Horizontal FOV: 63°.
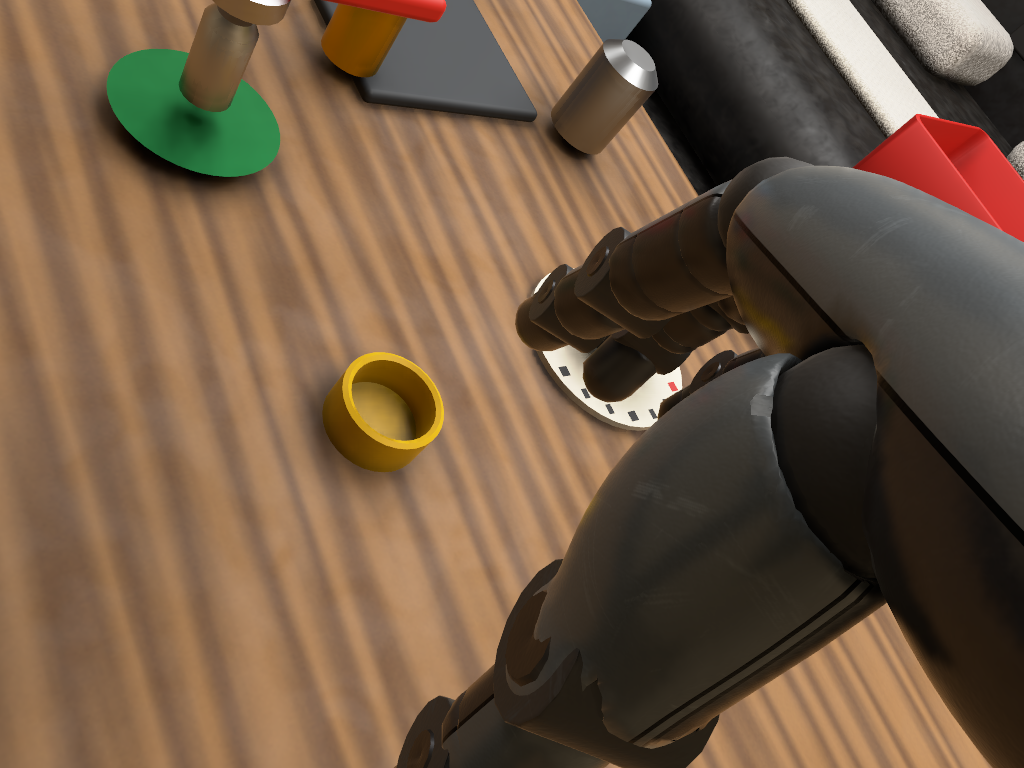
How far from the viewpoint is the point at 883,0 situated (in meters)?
2.476

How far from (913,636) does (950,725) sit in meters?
0.507

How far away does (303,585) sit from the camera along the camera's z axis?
318 mm

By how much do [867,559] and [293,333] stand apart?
325mm

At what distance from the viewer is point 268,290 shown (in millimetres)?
381

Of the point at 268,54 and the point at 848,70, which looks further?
the point at 848,70

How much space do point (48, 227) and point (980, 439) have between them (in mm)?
358

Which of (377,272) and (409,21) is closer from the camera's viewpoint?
(377,272)

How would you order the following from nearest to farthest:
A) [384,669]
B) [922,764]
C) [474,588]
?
[384,669]
[474,588]
[922,764]

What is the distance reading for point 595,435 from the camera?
452 millimetres

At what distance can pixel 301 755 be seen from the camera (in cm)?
28.6

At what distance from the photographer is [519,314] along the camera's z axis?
0.211 metres

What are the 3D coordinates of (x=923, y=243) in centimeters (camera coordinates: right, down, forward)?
(4.4, -1.5, 8.9)

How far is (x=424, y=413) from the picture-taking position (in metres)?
0.378

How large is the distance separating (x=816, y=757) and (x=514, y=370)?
0.808ft

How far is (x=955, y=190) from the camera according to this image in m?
1.495

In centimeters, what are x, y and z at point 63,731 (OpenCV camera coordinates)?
(-13.5, 10.5, 25.2)

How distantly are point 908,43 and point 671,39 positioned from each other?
979mm

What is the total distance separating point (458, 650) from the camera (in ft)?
1.113

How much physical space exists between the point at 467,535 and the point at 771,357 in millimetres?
291

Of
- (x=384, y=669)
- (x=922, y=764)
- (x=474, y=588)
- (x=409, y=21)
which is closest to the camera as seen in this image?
(x=384, y=669)

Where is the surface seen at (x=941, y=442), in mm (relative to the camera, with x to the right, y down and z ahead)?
(35, 5, 69)

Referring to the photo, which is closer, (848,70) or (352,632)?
(352,632)
